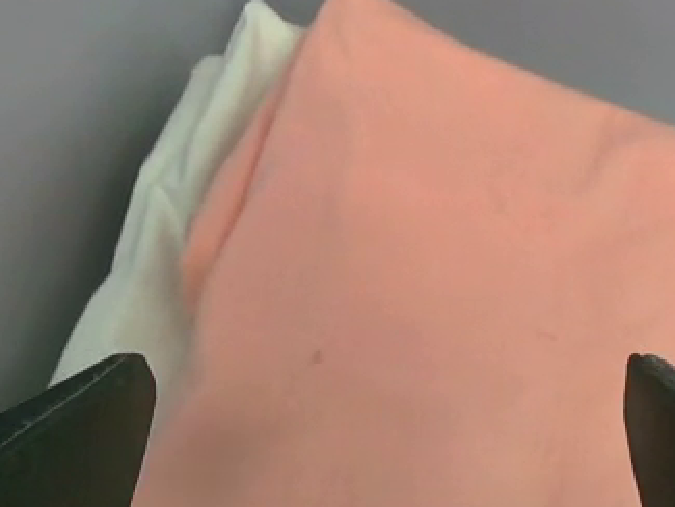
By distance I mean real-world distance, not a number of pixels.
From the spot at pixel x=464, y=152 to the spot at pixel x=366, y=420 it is 99mm.
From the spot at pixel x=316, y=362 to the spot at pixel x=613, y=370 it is 101mm.
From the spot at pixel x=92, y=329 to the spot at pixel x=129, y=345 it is 13mm.
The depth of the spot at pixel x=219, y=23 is 425mm.
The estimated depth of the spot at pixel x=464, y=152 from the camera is 286mm.
